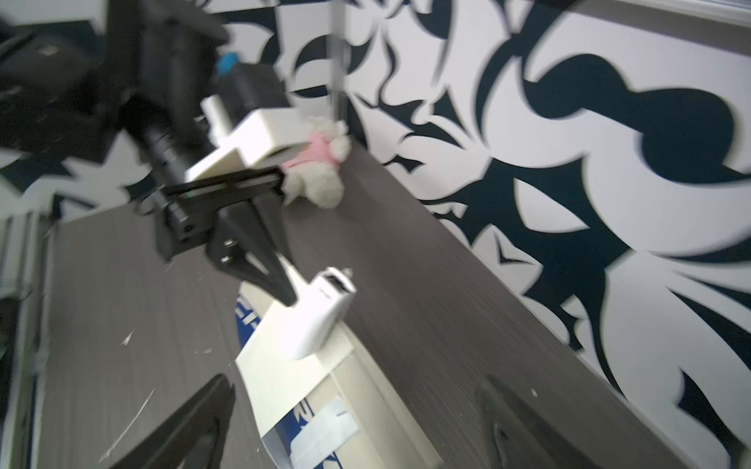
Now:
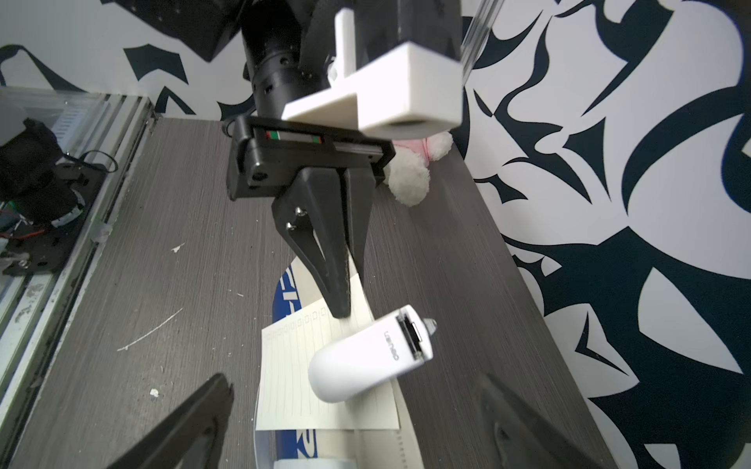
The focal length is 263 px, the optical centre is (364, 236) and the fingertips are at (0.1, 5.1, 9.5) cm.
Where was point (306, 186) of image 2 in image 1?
[227, 221]
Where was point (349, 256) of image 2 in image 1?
[281, 257]
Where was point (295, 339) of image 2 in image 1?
[265, 346]
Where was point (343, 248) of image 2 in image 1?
[274, 254]
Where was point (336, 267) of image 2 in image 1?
[274, 269]
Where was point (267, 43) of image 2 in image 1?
[149, 132]
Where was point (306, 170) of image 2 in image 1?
[222, 210]
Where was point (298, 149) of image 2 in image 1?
[210, 198]
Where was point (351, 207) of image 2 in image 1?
[267, 222]
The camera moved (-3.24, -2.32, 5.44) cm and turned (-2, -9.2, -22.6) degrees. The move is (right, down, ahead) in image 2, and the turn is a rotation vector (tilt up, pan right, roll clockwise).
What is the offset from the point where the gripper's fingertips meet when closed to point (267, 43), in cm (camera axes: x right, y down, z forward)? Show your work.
Same point in image 1: (149, 132)
Lens distortion: small, but non-square pixels can throw off triangulation
Estimated depth ≈ 17.6 cm
Right of the camera ≈ -6.4 cm
Down from the camera ≈ -12.0 cm
Offset = (right, down, depth) - fingertips = (-6.4, -12.0, 17.6) - (0.1, 5.1, 9.5) = (-6.5, -17.1, 8.1) cm
Between the fingers? no
